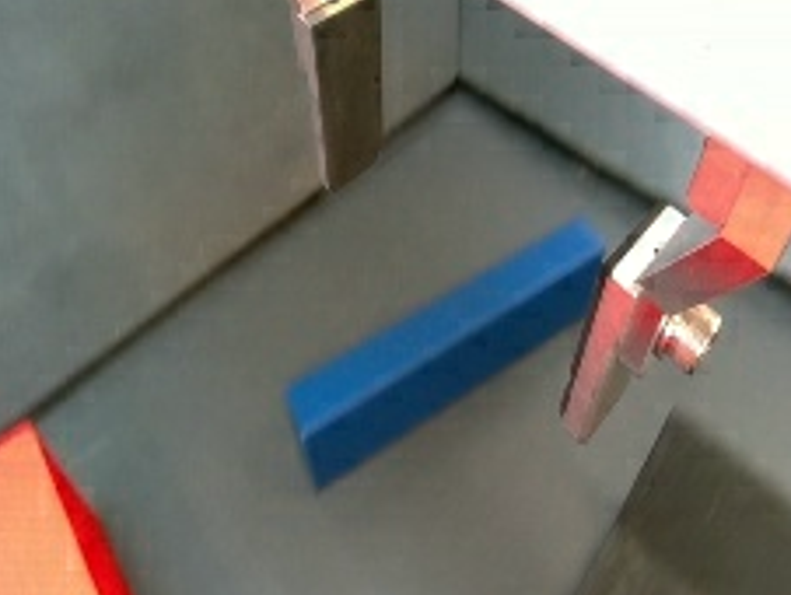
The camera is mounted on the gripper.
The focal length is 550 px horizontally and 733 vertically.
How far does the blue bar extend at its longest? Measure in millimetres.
Approx. 150 millimetres
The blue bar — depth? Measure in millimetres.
Approx. 227 millimetres
